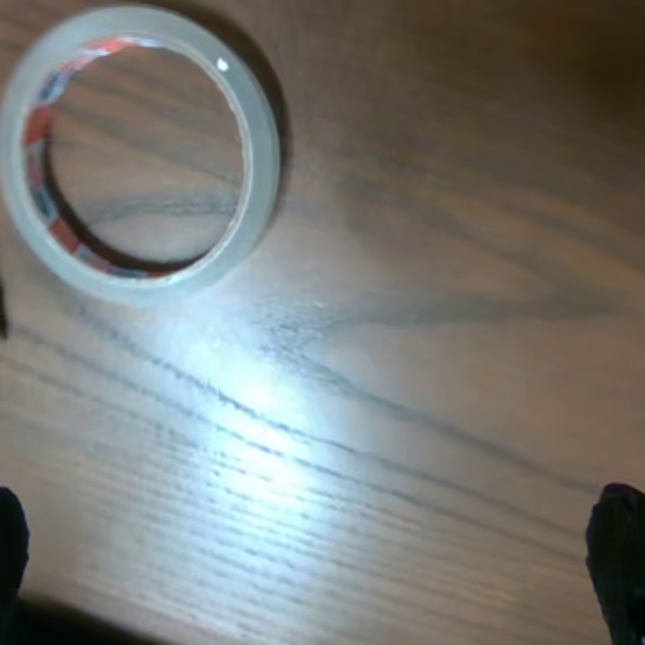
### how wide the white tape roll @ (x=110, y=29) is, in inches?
3.7

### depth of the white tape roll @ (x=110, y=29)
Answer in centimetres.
17.6

